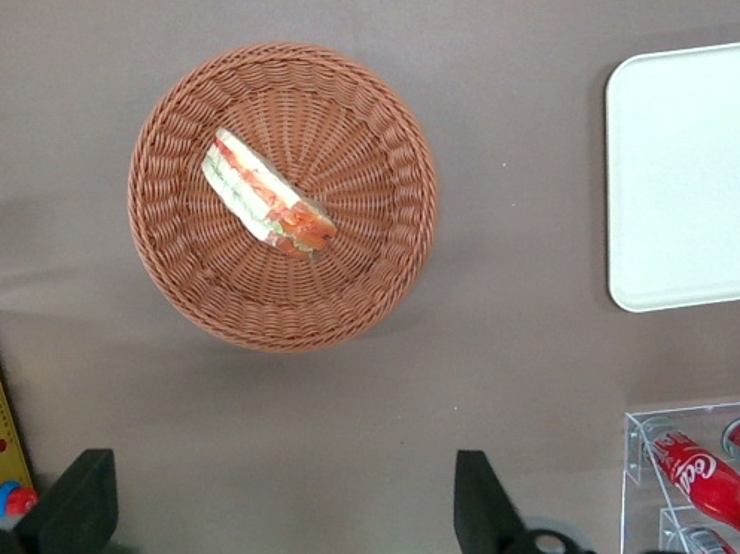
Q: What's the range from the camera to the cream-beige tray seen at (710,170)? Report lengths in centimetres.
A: 59.7 cm
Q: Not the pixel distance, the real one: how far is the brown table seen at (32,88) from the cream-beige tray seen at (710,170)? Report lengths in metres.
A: 0.701 m
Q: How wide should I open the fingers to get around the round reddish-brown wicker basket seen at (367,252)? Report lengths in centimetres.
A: 29.0 cm
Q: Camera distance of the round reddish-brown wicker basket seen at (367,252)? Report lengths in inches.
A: 23.7 in
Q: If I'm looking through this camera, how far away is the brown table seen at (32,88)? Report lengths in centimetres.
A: 57.8 cm
